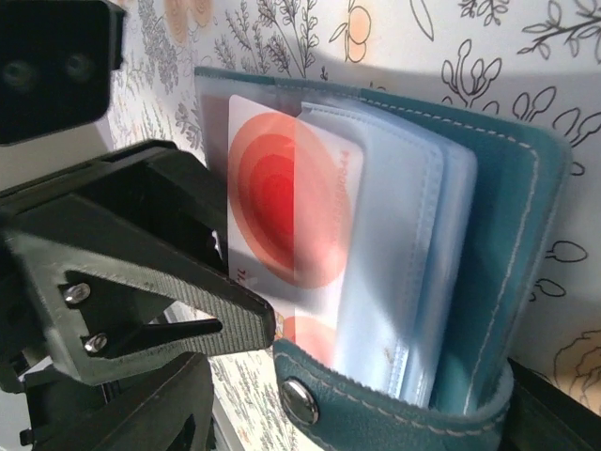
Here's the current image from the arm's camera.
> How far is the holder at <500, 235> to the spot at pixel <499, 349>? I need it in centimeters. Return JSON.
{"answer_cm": 2.1}
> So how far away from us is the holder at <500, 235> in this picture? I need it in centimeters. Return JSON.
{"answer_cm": 7.0}
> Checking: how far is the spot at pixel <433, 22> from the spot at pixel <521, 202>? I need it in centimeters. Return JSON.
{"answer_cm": 4.4}
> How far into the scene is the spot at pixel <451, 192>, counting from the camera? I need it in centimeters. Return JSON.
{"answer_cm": 7.2}
